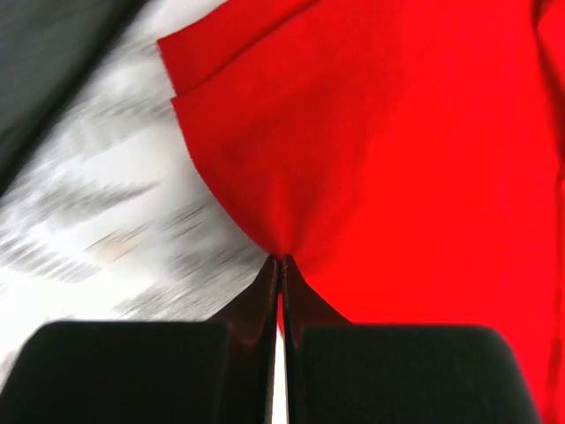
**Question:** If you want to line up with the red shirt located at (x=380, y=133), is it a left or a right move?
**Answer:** right

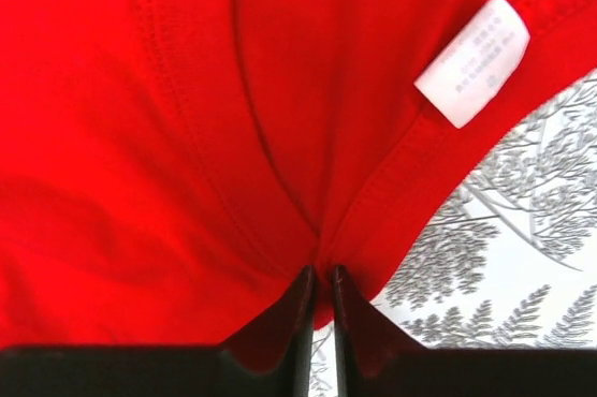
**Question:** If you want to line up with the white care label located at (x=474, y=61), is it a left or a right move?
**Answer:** right

